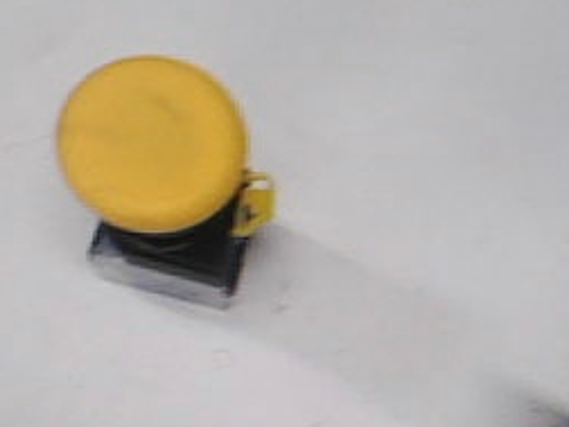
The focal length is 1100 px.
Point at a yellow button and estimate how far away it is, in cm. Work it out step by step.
Location: (152, 132)
Opposite edges: (59, 144), (247, 144)
Size in pixels = 247 - 59 = 188 px
Actual size ≈ 3.7 cm
Distance = focal length × actual size / size in pixels = 1100 × 3.7 / 188 = 21.6 cm
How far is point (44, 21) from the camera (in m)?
0.31
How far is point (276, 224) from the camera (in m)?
0.30
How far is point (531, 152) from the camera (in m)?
0.31
